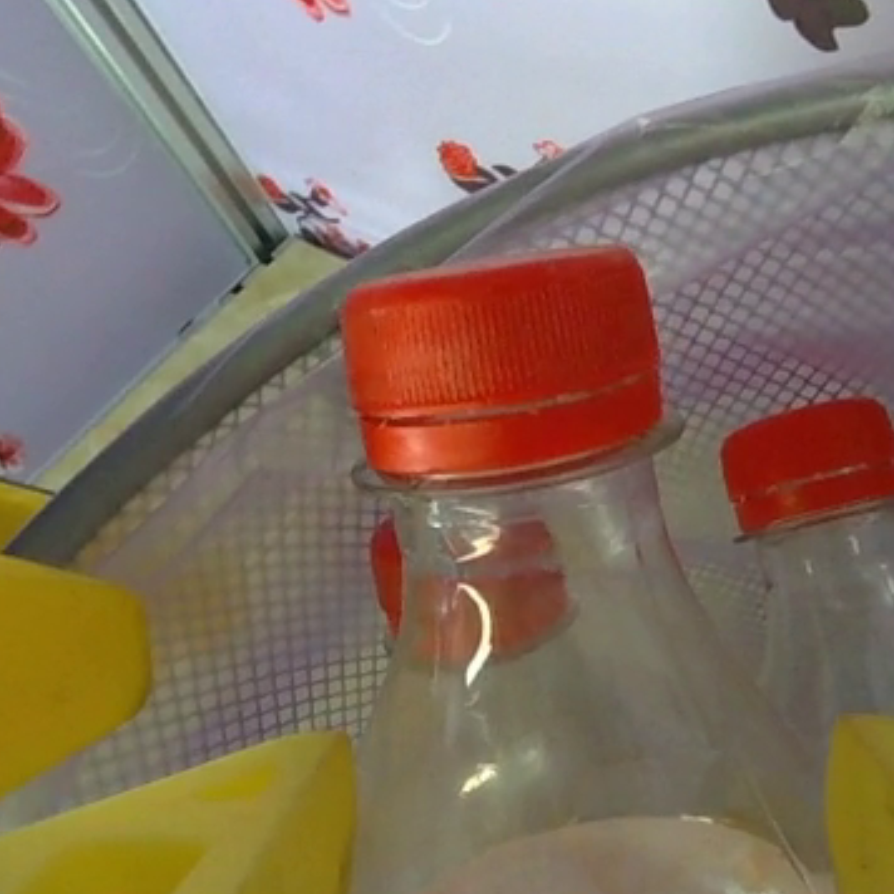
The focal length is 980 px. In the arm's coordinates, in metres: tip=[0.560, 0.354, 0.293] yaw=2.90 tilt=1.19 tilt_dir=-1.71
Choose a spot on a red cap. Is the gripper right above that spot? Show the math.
Red cap: at (506, 372)
Spot straight below the gripper: (593, 774)
Offset right in the picture: about 0.002 m
Offset up in the picture: about 0.019 m
Picture right, in the arm's axes = (cos(yaw), sin(yaw)) = (cos(2.90), sin(2.90)) = (-0.971, 0.239)
Picture up, in the arm's axes = (-sin(yaw), cos(yaw)) = (-0.239, -0.971)
Move = offset right * picture right + offset up * picture up = 0.002 * (-0.971, 0.239) + 0.019 * (-0.239, -0.971) = (-0.006, -0.018) m
Target = tip + move = (0.560, 0.354) + (-0.006, -0.018) = (0.554, 0.336) m
Distance to move = sqrt((-0.006)^2 + (-0.018)^2) = 0.019 m
Lined up (within 0.02 m)? 0.019 < 0.02, so yes
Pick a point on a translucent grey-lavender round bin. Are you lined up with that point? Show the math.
Translucent grey-lavender round bin: at (819, 101)
Spot straight below the gripper: (593, 774)
Offset right in the picture: about 0.038 m
Offset up in the picture: about 0.084 m
Picture right, in the arm's axes = (cos(yaw), sin(yaw)) = (cos(2.90), sin(2.90)) = (-0.971, 0.239)
Picture up, in the arm's axes = (-sin(yaw), cos(yaw)) = (-0.239, -0.971)
Move = offset right * picture right + offset up * picture up = 0.038 * (-0.971, 0.239) + 0.084 * (-0.239, -0.971) = (-0.057, -0.072) m
Target = tip + move = (0.560, 0.354) + (-0.057, -0.072) = (0.503, 0.282) m
Distance to move = sqrt((-0.057)^2 + (-0.072)^2) = 0.092 m
Lined up (within 0.02 m)? 0.092 >= 0.02, so no
